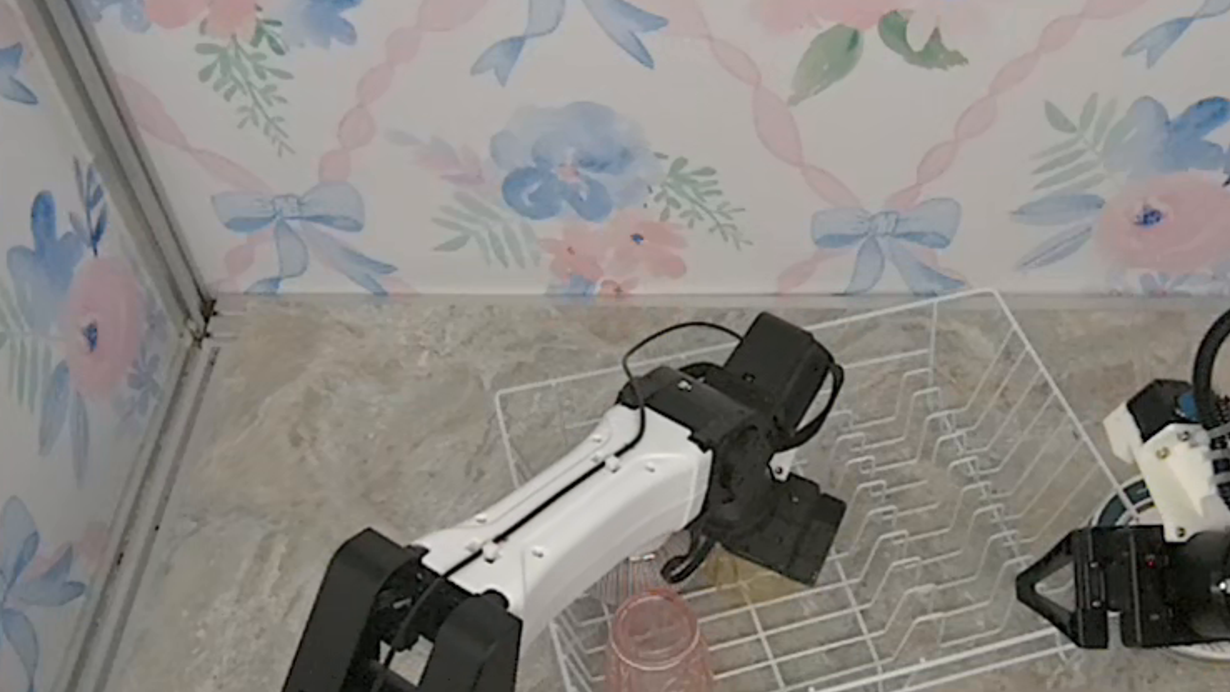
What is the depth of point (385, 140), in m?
1.12
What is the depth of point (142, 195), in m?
1.13
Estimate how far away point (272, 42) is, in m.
1.04
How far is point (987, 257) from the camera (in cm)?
123.3
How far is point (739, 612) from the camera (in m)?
0.99
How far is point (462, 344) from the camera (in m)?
1.20
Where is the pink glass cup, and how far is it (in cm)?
(659, 672), 87.1 cm
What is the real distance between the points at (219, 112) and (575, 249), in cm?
34.1
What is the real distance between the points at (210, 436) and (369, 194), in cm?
26.7
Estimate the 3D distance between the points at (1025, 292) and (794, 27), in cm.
38.4
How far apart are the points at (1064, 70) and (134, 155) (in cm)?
81.8
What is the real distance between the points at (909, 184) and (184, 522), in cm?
71.4
